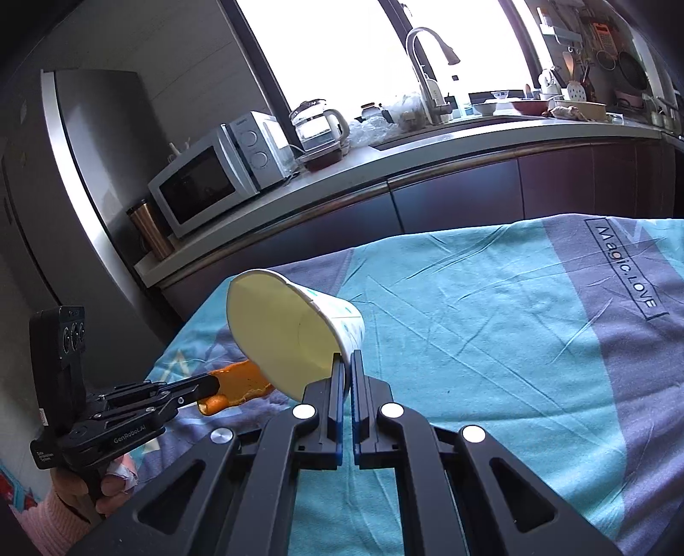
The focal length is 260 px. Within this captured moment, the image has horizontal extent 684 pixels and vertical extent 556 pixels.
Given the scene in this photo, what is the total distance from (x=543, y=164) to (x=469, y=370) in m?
0.64

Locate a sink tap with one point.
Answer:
(417, 70)

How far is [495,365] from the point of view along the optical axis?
6.37 inches

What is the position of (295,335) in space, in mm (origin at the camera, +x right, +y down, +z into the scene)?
(-31, 25, 165)

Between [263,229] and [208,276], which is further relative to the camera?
[208,276]

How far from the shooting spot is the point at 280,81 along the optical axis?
868 mm

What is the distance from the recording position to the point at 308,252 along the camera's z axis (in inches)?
24.29

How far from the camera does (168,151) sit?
0.86m

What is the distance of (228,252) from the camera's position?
61.0 cm

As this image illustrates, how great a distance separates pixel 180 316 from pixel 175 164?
0.49m

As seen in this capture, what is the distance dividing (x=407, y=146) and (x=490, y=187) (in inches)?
8.74

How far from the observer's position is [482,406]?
0.470 ft

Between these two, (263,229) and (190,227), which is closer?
(263,229)

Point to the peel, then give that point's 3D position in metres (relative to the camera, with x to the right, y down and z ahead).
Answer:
(240, 383), at (-0.085, 0.070, 0.194)

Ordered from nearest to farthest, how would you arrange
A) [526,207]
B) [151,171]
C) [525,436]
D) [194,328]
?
[525,436] < [194,328] < [526,207] < [151,171]

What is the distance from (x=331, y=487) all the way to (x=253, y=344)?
0.11 metres

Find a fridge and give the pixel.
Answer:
(86, 171)

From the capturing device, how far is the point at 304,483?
14.4 cm

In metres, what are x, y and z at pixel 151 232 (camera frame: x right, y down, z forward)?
(-0.580, -0.196, 0.622)

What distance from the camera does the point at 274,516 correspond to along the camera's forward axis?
0.04 meters
